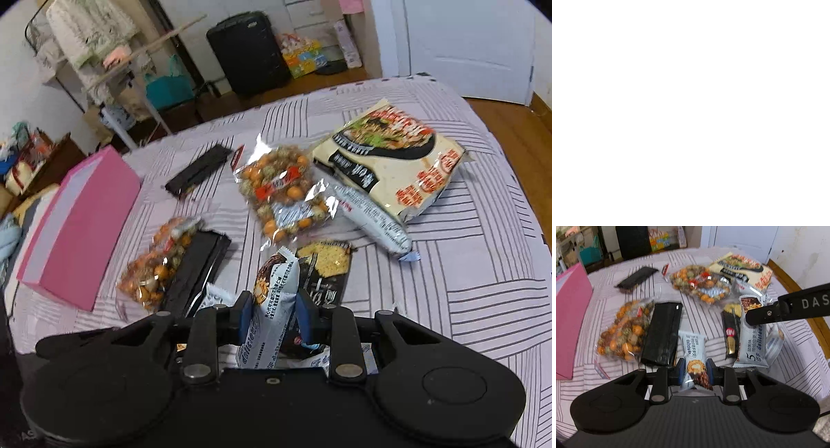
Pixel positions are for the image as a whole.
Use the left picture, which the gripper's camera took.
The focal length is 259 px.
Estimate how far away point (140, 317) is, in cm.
29.3
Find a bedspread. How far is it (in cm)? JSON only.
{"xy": [466, 262], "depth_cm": 19.7}
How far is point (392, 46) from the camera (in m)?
0.823
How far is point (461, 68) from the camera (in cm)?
79.0
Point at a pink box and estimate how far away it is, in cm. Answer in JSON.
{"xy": [79, 228], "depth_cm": 33.0}
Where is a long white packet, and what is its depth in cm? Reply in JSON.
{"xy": [373, 217], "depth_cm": 21.2}
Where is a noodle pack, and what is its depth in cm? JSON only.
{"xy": [390, 155], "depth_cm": 23.4}
